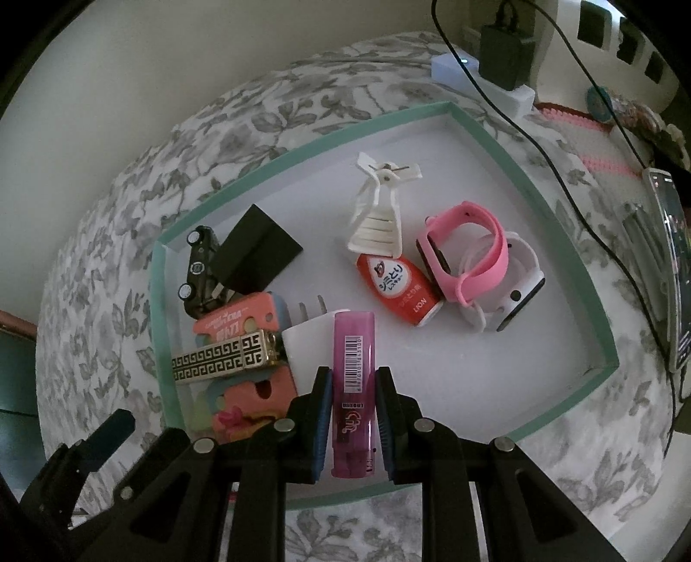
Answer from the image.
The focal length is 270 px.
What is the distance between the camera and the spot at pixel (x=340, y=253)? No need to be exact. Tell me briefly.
Along the camera's viewing axis, the spot at pixel (x=340, y=253) is 18 cm out.
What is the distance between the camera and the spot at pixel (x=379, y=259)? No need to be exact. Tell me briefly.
Along the camera's viewing axis, the spot at pixel (x=379, y=259) is 15 cm out.
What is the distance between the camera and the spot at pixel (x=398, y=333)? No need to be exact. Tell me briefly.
Along the camera's viewing axis, the spot at pixel (x=398, y=333) is 15 cm out.
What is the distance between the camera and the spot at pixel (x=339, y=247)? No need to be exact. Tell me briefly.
Along the camera's viewing axis, the spot at pixel (x=339, y=247) is 18 cm out.
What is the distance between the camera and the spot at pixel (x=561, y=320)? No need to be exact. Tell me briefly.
Along the camera's viewing axis, the spot at pixel (x=561, y=320) is 13 cm out.
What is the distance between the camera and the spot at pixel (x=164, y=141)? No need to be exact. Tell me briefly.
Along the camera's viewing axis, the spot at pixel (x=164, y=141) is 32 cm out.
